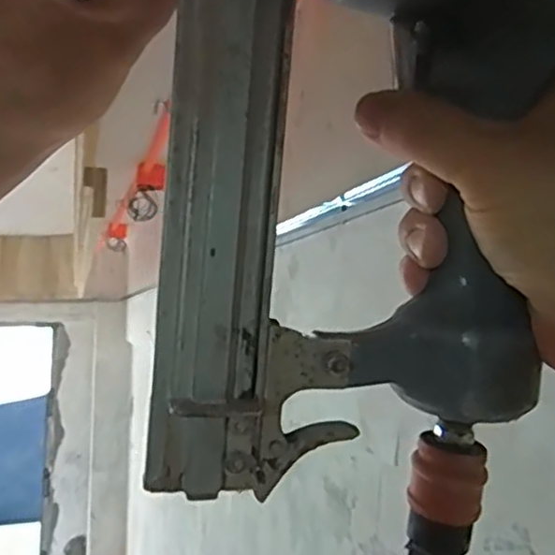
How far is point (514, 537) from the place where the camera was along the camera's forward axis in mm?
462

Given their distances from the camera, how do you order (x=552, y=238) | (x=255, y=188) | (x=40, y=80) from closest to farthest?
(x=552, y=238)
(x=255, y=188)
(x=40, y=80)

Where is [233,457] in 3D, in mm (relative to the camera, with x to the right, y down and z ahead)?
(-15, 61, 235)

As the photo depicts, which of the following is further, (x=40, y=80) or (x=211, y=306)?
(x=40, y=80)

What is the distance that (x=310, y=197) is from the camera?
79.2 cm

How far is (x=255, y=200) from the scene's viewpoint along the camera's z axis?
22.6 centimetres

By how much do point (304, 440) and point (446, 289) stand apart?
0.251ft

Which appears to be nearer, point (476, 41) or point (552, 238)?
point (552, 238)

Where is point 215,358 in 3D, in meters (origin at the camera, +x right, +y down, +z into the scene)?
(-0.021, 0.027, 0.230)

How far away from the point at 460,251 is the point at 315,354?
6.5 centimetres

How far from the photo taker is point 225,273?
0.225 m

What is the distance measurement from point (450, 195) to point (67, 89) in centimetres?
15.3

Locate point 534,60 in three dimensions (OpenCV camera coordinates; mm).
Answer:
(91, -77, 230)

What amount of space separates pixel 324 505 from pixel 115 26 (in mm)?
708

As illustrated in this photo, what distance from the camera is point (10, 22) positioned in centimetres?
23.4

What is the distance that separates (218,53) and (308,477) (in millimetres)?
754

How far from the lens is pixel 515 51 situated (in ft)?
0.734

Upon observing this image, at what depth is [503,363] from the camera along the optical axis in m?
0.237

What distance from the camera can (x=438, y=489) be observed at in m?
0.259

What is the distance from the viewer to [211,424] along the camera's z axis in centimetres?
23.2

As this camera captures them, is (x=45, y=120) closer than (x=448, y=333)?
No

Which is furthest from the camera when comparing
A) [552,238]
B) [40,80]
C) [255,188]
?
[40,80]

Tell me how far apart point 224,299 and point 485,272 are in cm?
9.5
